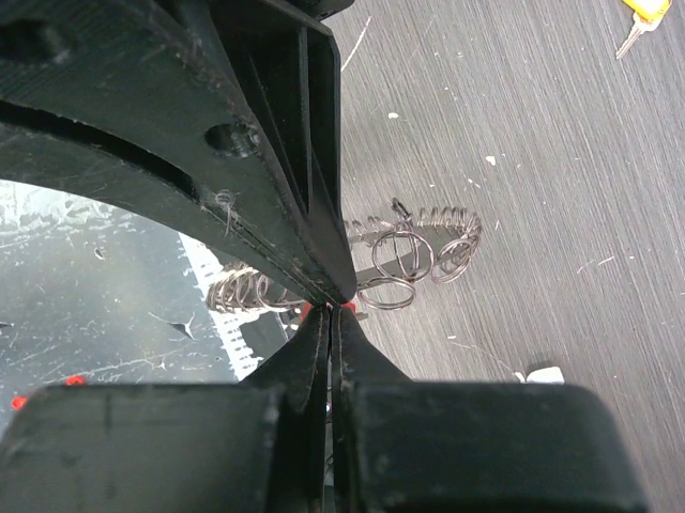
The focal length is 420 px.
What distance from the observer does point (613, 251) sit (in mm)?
416

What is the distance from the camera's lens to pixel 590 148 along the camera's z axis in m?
0.405

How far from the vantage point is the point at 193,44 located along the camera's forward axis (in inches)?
1.99

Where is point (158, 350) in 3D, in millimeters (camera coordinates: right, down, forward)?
(-198, 99, 465)

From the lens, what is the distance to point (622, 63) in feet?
1.293

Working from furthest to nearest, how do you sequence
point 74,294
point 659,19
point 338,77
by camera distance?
point 74,294 > point 659,19 > point 338,77

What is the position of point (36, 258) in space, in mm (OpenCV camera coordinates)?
(-334, -4, 463)

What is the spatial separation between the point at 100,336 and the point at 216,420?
509 mm

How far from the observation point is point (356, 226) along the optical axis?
43.4 cm

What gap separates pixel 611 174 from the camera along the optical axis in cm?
40.7

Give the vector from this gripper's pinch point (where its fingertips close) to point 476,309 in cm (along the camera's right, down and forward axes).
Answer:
(14.7, 3.2, 28.5)

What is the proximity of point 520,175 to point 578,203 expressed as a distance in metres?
0.063

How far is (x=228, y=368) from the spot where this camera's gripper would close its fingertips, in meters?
0.349

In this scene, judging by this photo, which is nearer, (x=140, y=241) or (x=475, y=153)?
(x=475, y=153)

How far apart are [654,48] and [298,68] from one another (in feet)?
1.474

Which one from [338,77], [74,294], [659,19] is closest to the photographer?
[338,77]

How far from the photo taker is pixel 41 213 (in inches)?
17.97

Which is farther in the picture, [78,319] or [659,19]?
[78,319]

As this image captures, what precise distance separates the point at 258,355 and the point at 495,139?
1.086 feet

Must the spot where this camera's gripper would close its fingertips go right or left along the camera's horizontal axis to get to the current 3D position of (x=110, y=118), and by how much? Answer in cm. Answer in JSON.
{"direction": "left", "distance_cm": 3.0}

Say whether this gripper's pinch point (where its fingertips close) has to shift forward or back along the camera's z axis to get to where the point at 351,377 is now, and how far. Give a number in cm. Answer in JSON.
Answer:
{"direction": "back", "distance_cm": 6.8}

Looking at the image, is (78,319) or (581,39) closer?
(581,39)

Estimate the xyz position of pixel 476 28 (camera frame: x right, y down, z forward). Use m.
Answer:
(0.135, -0.225, 0.401)

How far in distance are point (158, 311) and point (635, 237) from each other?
1.638 ft

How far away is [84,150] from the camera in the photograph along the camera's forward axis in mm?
66

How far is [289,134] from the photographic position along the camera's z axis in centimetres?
10.6

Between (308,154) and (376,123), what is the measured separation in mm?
334
